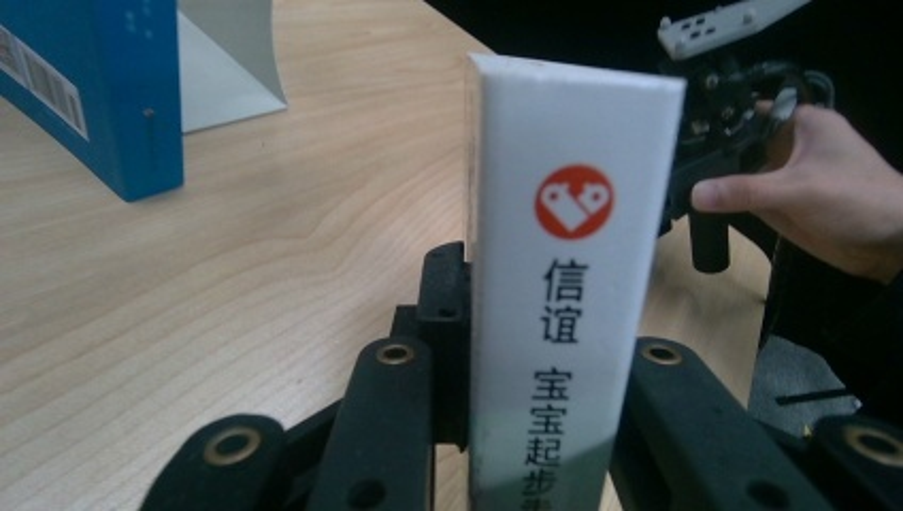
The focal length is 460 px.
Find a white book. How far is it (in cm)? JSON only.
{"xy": [576, 122], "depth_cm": 4.9}
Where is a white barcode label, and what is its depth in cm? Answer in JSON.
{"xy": [24, 64], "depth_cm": 19.7}
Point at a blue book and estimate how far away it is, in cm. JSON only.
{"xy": [88, 50], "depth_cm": 16.6}
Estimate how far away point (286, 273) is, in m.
0.222
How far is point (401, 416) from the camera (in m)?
0.061
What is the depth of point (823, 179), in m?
0.241
